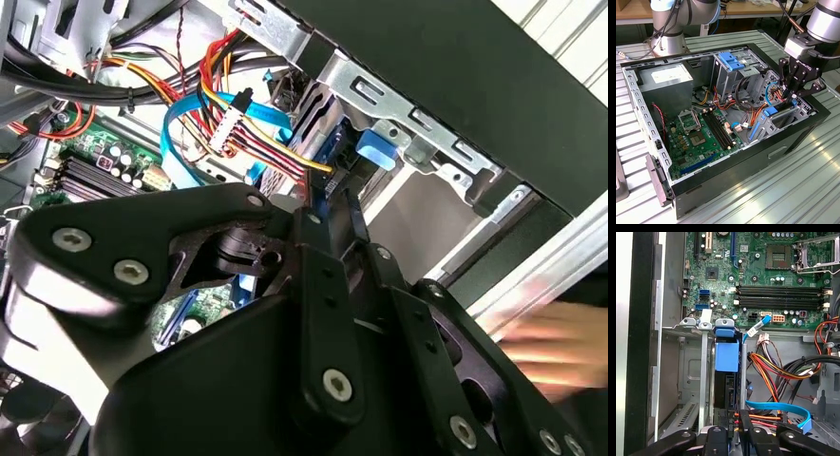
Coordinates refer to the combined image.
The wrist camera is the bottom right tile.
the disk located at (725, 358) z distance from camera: 0.17 m
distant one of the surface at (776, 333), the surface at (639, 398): the surface at (776, 333)
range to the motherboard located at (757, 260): 0.31 m
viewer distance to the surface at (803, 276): 0.31 m
